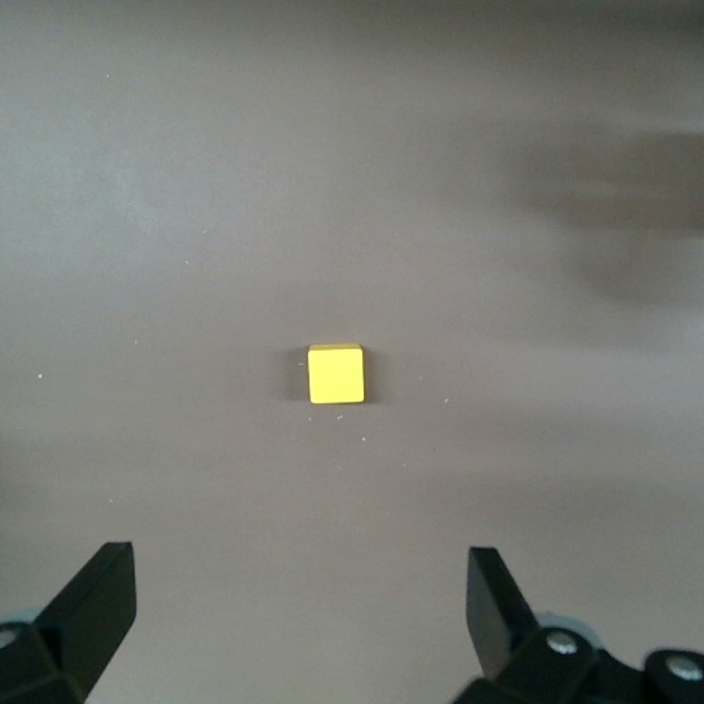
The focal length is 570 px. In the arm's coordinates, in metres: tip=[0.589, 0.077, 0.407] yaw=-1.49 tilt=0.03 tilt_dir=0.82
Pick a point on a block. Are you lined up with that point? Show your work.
Block: at (336, 374)
Going straight down, the gripper lands at: (335, 380)
Offset right in the picture ≈ 0.000 m
Offset up in the picture ≈ 0.006 m
Picture right, in the arm's axes = (cos(yaw), sin(yaw)) = (cos(-1.49), sin(-1.49)) = (0.081, -0.997)
Picture up, in the arm's axes = (-sin(yaw), cos(yaw)) = (0.997, 0.081)
Move = offset right * picture right + offset up * picture up = 0.000 * (0.081, -0.997) + 0.006 * (0.997, 0.081) = (0.006, 0.000) m
Goal = tip + move = (0.589, 0.077) + (0.006, 0.000) = (0.595, 0.077) m
Distance to move = sqrt(0.006^2 + 0.000^2) = 0.006 m
Lined up (within 0.02 m)? 0.006 < 0.02, so yes
